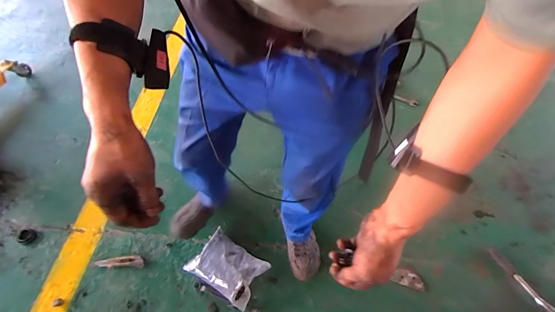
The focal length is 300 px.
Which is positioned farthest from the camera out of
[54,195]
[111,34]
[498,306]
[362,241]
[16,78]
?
[16,78]

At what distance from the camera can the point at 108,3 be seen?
331mm

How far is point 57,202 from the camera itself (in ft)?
3.836

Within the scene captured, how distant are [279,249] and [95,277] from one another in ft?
2.046

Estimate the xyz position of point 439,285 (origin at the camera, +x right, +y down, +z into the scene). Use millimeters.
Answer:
(563, 452, 1044)

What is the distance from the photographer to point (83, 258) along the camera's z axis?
41.30 inches

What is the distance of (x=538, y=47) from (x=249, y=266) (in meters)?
0.916

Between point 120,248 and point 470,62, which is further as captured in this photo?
point 120,248

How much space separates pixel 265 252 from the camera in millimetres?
1099

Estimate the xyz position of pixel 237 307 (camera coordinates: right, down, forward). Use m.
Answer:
(-0.127, 0.486, 0.972)

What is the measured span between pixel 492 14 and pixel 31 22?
225.8cm

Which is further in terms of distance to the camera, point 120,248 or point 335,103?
point 120,248

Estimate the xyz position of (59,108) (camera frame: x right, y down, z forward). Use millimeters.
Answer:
(-929, -201, 1300)

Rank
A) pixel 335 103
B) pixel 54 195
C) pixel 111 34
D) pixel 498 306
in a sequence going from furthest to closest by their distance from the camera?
pixel 54 195, pixel 498 306, pixel 335 103, pixel 111 34

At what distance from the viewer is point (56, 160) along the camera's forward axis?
4.059 feet

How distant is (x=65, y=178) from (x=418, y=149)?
1.325 metres

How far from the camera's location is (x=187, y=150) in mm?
685

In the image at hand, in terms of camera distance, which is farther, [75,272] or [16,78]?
[16,78]

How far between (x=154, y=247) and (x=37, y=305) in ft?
1.191

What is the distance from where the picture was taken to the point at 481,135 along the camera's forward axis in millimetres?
303

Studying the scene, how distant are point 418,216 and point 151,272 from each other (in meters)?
0.960

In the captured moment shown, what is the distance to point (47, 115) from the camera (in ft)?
4.114

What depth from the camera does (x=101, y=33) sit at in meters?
0.326
